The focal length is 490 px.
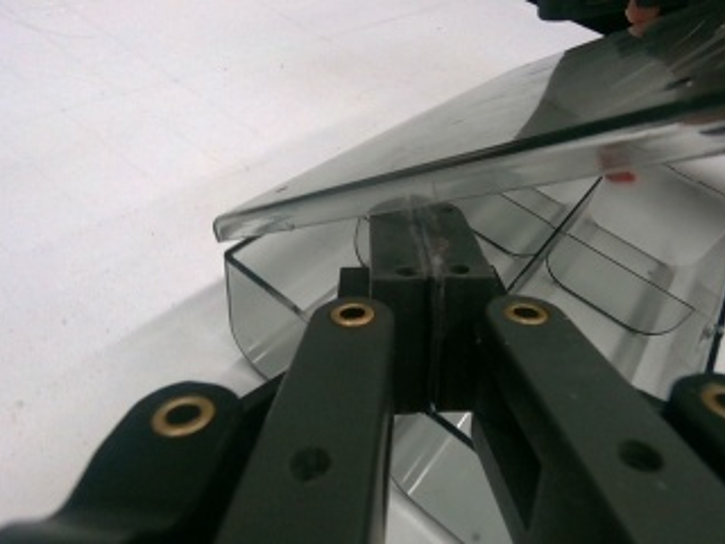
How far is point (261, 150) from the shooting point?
242 millimetres

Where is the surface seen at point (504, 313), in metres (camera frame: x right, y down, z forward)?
(0.023, 0.007, 0.077)

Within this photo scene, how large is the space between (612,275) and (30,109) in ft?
0.918

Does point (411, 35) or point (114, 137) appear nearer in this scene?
point (114, 137)

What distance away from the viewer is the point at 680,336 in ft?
0.663

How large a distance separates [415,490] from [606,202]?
0.181 m

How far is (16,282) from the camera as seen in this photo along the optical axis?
0.167m

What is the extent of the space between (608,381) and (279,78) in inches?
11.01

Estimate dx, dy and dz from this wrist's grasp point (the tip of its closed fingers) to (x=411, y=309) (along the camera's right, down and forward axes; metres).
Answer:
(-0.001, 0.011, -0.021)

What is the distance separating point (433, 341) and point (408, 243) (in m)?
0.022

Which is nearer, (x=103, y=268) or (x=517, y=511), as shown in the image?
(x=517, y=511)

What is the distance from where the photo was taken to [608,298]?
21.2 centimetres

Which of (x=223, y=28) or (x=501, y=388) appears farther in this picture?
(x=223, y=28)

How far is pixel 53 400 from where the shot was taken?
0.469ft

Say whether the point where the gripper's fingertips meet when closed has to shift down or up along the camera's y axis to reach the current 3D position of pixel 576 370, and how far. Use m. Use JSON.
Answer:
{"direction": "down", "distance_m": 0.018}

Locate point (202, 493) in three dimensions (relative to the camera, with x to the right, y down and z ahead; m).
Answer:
(-0.017, 0.023, 0.052)

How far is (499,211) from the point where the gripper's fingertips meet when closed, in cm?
15.0

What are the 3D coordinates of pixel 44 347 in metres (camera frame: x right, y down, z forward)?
(-0.096, 0.023, 0.153)

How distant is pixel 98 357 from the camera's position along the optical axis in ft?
0.506

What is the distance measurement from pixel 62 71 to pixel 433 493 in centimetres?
26.7

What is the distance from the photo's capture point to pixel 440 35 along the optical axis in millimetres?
398

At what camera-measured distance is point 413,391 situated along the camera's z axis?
0.088 metres

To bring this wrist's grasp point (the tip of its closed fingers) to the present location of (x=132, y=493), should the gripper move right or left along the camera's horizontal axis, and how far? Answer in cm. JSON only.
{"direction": "left", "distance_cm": 3.3}

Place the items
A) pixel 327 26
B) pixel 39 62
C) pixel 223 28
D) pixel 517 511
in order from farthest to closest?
pixel 327 26, pixel 223 28, pixel 39 62, pixel 517 511

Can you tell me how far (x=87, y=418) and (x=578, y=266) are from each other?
20.1 cm

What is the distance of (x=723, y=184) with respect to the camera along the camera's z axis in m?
0.310

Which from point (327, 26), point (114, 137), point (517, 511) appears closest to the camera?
point (517, 511)
